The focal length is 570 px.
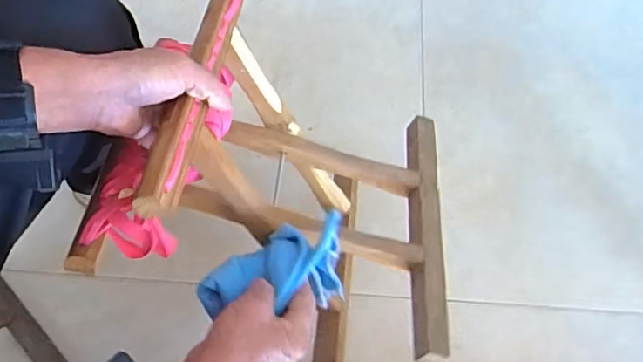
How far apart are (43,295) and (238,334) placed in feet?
1.795

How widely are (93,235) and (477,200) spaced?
683 millimetres

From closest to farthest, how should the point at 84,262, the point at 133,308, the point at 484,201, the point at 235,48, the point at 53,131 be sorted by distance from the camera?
the point at 53,131 < the point at 84,262 < the point at 235,48 < the point at 133,308 < the point at 484,201

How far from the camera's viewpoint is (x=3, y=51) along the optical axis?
383 mm

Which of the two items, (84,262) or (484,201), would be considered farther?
(484,201)

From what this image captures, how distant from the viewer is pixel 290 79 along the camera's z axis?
1.007 m

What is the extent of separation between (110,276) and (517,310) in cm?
64.9

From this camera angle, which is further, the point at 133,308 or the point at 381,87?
the point at 381,87

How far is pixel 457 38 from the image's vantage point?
1.068m

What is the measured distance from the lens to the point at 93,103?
42.0 cm

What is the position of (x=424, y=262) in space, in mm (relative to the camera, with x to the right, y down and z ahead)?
(106, 85, 640)

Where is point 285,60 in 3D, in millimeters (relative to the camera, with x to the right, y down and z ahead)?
(-66, -214, 1013)

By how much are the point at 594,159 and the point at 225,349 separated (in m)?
0.826

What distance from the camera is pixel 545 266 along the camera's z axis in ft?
3.297

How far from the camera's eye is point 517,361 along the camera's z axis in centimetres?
95.4

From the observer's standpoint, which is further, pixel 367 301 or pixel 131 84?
pixel 367 301

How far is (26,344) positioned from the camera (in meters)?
0.826

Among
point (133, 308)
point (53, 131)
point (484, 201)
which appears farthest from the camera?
point (484, 201)

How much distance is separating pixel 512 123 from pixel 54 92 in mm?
835

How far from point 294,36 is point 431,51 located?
0.797 feet

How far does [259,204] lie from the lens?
1.812 feet

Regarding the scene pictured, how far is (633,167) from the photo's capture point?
106.8 cm

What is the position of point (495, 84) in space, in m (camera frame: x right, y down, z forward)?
(0.300, -0.172, 1.062)
